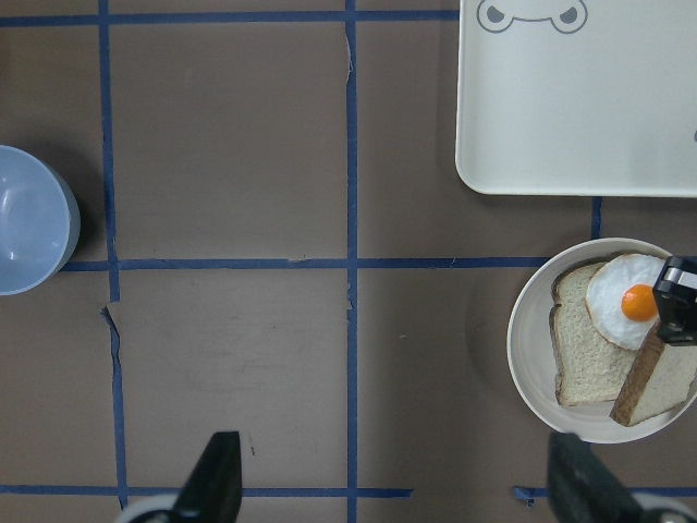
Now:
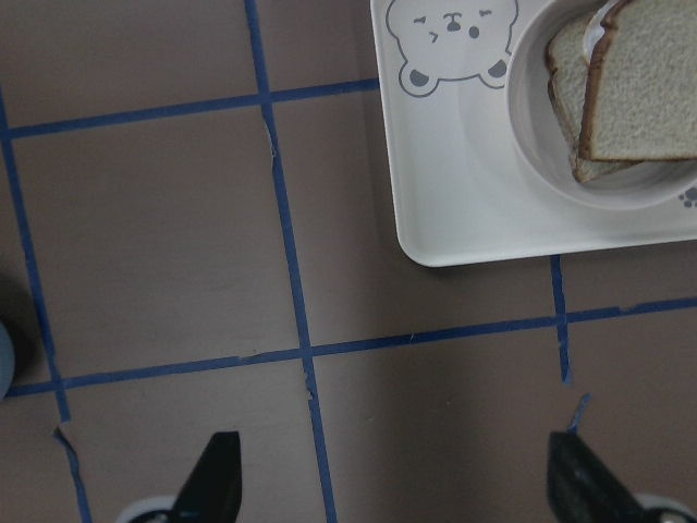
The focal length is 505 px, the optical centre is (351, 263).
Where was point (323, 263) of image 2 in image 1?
[381, 180]
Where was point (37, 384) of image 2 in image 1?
[93, 262]
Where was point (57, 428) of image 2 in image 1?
[105, 307]
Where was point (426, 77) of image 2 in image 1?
[502, 15]
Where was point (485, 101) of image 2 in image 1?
[553, 45]
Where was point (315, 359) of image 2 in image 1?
[359, 270]
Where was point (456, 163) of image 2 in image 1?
[519, 100]
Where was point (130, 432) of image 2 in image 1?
[175, 318]
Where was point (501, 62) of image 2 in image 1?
[573, 9]
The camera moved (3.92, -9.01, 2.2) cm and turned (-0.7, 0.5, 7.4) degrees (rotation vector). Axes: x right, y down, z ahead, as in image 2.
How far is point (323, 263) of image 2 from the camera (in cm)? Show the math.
Match in image 1: (381, 180)
Lens distortion: small
Without the rotation = (381, 180) rotated by (0.7, -0.5, -7.4) degrees = (365, 171)
Disparity in y = 171 - 263 = -92 px
Pixels from centre = 171 - 263 = -92 px
Depth = (focal length × move down - pixels from centre × move ahead) / disparity = (505 × (-9.01) - (-92) × 2.2) / (-92) = (-4550.05 - (-202.4)) / (-92) = -4347.65 / (-92) = 47.3 cm
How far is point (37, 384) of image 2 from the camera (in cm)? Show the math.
Match in image 1: (93, 262)
Lens distortion: small
Without the rotation = (93, 262) rotated by (0.7, -0.5, -7.4) degrees = (89, 289)
Disparity in y = 289 - 384 = -95 px
Pixels from centre = 289 - 263 = 26 px
Depth = (focal length × move down - pixels from centre × move ahead) / disparity = (505 × (-9.01) - 26 × 2.2) / (-95) = (-4550.05 - 57.2) / (-95) = -4607.25 / (-95) = 48.5 cm
